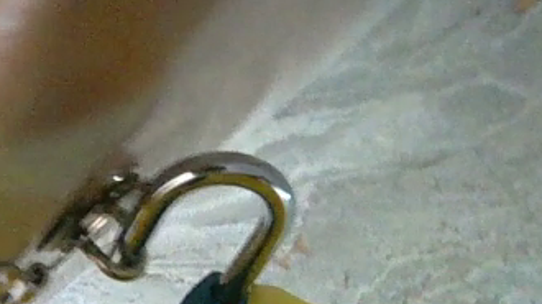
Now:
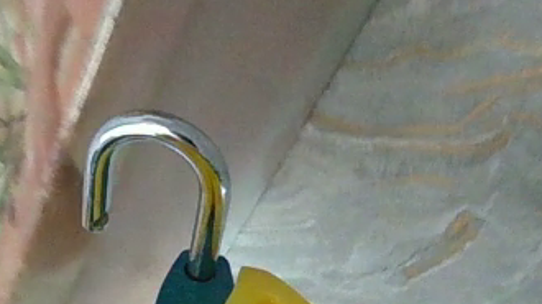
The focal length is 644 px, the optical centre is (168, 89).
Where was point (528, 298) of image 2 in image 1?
out of view
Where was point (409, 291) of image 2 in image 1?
[525, 35]
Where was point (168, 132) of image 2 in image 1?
moved
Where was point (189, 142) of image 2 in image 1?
moved
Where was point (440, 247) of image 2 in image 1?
out of view
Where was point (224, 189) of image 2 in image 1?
moved
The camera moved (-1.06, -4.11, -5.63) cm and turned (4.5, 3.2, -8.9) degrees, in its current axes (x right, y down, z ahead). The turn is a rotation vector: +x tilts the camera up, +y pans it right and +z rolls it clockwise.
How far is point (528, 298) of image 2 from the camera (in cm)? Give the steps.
Match in image 1: out of view, so can't triangulate
Depth by eye ≈ 13.5 cm
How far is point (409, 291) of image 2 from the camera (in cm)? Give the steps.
Match in image 1: (525, 35)
Lens distortion: small
Without the rotation = (525, 35) rotated by (-4.5, -3.2, 8.9) degrees = (479, 138)
Parallax in y = 138 - 291 = -153 px
Pixels from centre = 138 - 89 = 49 px
Depth = (focal length × move down - pixels from centre × move ahead) / parallax = (644 × (-4.11) - 49 × (-5.63)) / (-153) = (-2646.84 - (-275.87)) / (-153) = -2370.97 / (-153) = 15.5 cm
